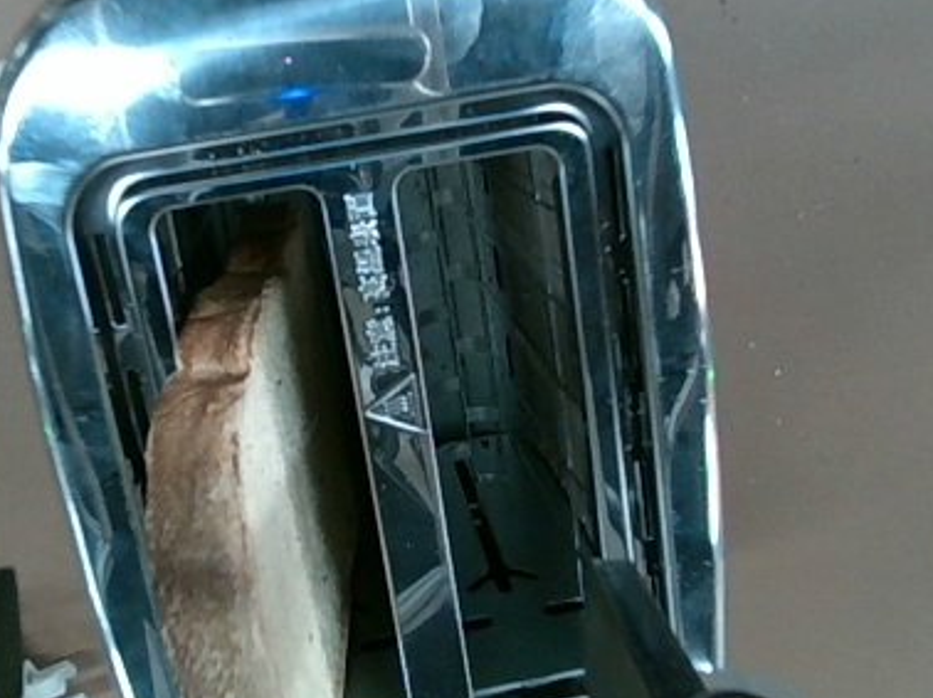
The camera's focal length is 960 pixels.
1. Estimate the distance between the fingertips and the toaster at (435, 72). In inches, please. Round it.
4
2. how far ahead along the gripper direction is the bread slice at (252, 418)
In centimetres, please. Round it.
2
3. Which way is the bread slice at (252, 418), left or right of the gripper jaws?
left
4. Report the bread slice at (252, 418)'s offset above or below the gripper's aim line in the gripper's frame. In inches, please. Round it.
up by 1
